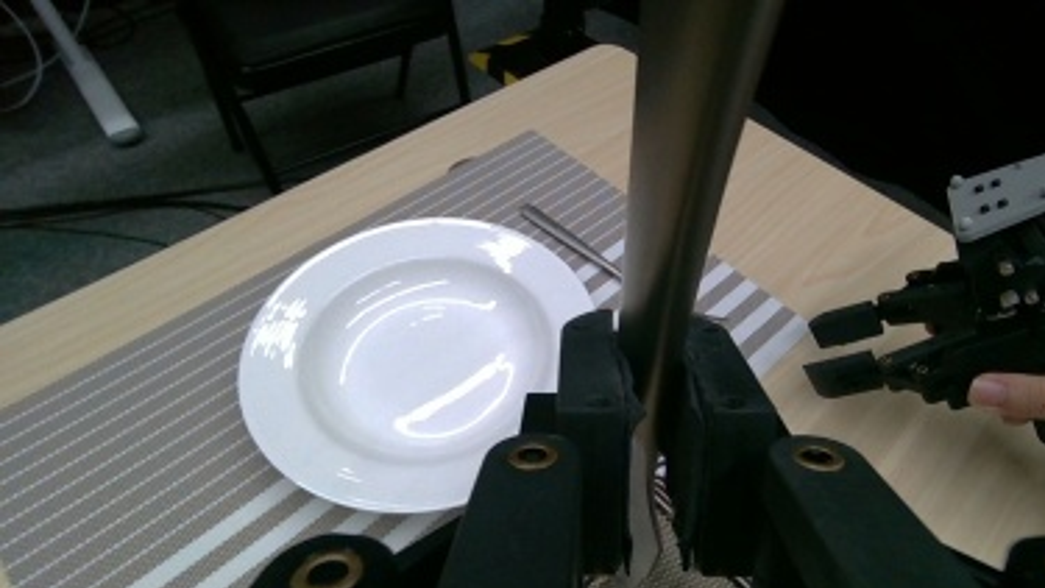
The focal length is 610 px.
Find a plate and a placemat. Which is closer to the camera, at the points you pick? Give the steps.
Plate: pixel (399, 349), depth ~ 38.9 cm
Placemat: pixel (149, 508), depth ~ 32.7 cm
Comparison: 32.7 < 38.9
Closer: placemat
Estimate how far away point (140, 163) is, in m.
1.389
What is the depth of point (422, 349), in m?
0.390
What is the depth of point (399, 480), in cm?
31.5
